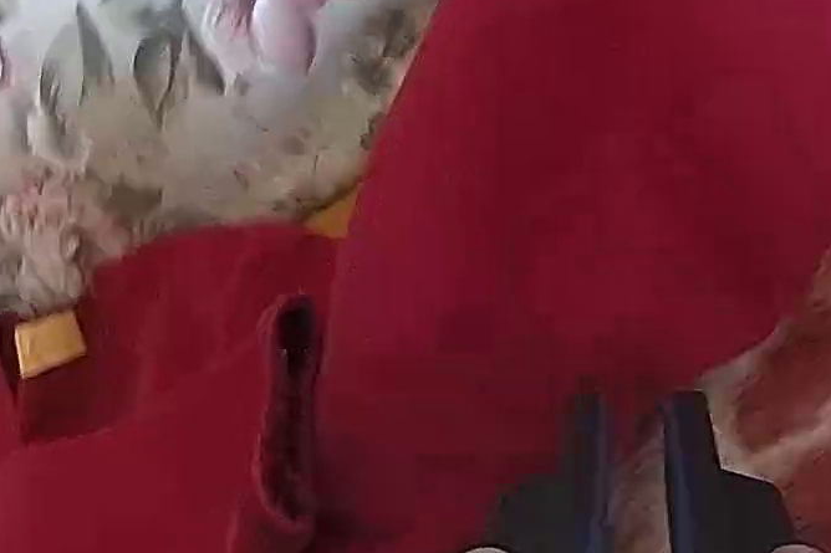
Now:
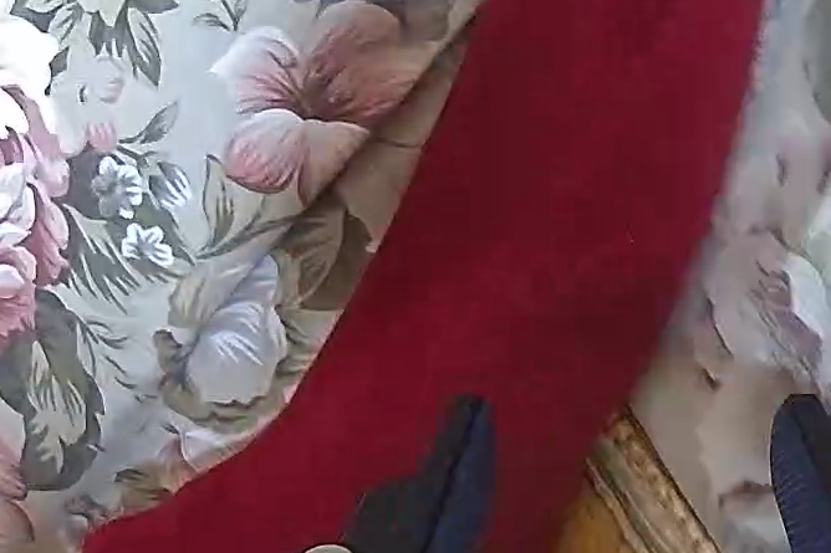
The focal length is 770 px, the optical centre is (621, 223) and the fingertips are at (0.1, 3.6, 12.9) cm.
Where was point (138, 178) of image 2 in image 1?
out of view
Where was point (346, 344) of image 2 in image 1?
out of view
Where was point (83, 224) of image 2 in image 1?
out of view
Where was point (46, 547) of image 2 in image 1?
[320, 82]
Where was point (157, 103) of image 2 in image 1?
out of view
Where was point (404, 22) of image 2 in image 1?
out of view
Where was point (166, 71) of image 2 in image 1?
out of view
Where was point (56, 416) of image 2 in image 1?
out of view
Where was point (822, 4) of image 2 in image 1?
out of view
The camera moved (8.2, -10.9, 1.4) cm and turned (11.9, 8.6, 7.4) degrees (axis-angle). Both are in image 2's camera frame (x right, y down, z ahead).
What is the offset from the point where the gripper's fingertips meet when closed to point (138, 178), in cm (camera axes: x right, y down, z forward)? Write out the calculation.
Same point in image 1: out of view, so can't triangulate
Depth by eye ≈ 19.8 cm
Right of the camera ≈ -14.5 cm
Down from the camera ≈ -1.3 cm
Offset = (right, down, depth) - fingertips = (-14.5, -1.3, 19.8) - (0.1, 3.6, 12.9) = (-14.6, -4.9, 6.9) cm
Between the fingers? no
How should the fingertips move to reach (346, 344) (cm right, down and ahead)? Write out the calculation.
Same point in image 1: out of view, so can't triangulate
Depth by eye ≈ 21.0 cm
Right of the camera ≈ -7.9 cm
Down from the camera ≈ 3.5 cm
Offset = (right, down, depth) - fingertips = (-7.9, 3.5, 21.0) - (0.1, 3.6, 12.9) = (-8.0, -0.1, 8.1) cm
Between the fingers? no
